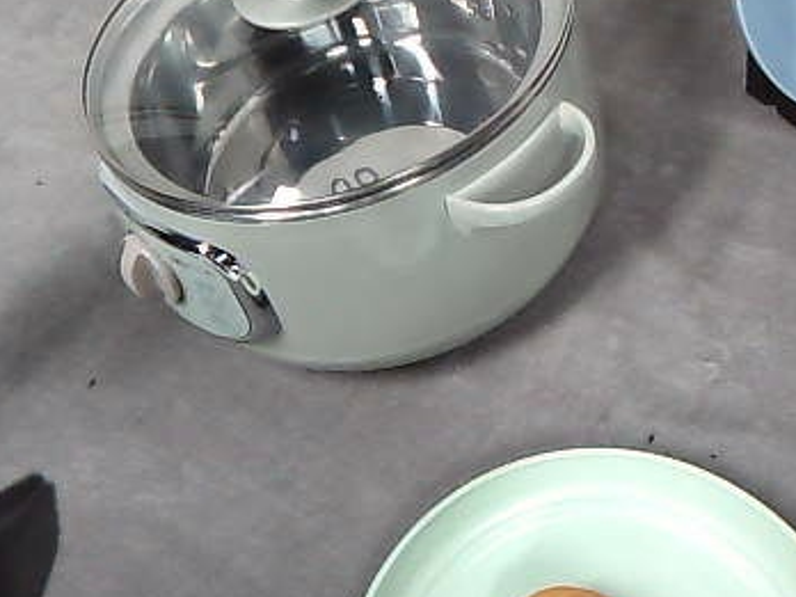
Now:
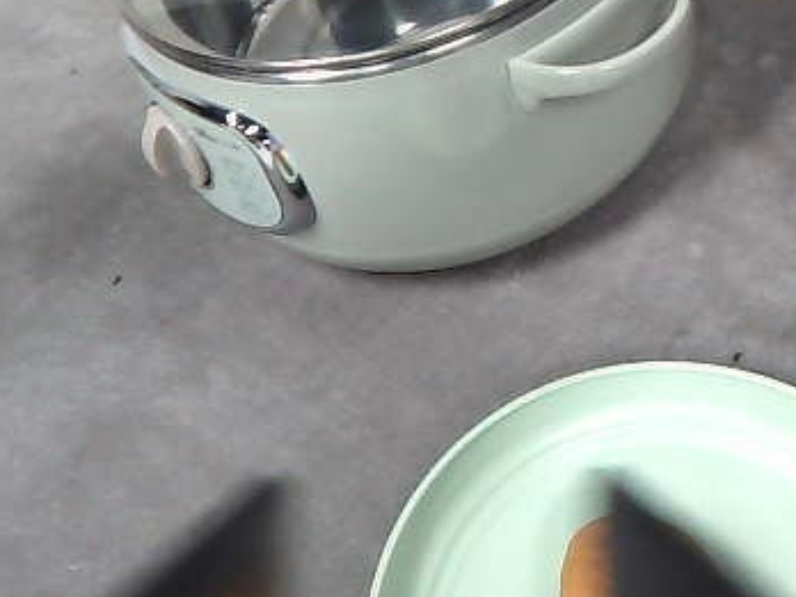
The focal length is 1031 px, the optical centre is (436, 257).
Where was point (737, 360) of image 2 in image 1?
[650, 442]
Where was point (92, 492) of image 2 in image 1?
[80, 586]
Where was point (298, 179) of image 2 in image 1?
[261, 293]
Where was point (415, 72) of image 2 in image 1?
[366, 211]
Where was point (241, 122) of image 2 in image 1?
[211, 251]
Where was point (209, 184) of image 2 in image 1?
[182, 301]
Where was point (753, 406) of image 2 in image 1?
[664, 484]
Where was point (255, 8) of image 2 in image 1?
[211, 135]
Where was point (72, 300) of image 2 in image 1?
[50, 404]
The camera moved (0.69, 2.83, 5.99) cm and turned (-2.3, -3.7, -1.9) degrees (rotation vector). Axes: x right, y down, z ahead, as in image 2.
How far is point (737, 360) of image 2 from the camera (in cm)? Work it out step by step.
In image 1: (650, 442)
Lens distortion: small
Corrected for the turn = (650, 442) rotated by (2.3, 3.7, 1.9) degrees = (713, 410)
Shift in y = 410 - 360 = 50 px
Pixels from centre = 410 - 257 = 153 px
Depth = (focal length * move down - pixels from centre * move ahead) / shift = (1031 * 2.83 - 153 * 5.99) / 50 = (2917.73 - 916.47) / 50 = 2001.26 / 50 = 40.0 cm
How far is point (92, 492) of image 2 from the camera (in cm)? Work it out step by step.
In image 1: (80, 586)
Lens distortion: small
Corrected for the turn = (80, 586) rotated by (2.3, 3.7, 1.9) degrees = (147, 524)
Shift in x = 147 - 92 = 55 px
Pixels from centre = 147 - 436 = -289 px
Depth = (focal length * move right - pixels from centre * move ahead) / shift = (1031 * 0.69 - (-289) * 5.99) / 55 = (711.39 - (-1731.11)) / 55 = 2442.5 / 55 = 44.4 cm
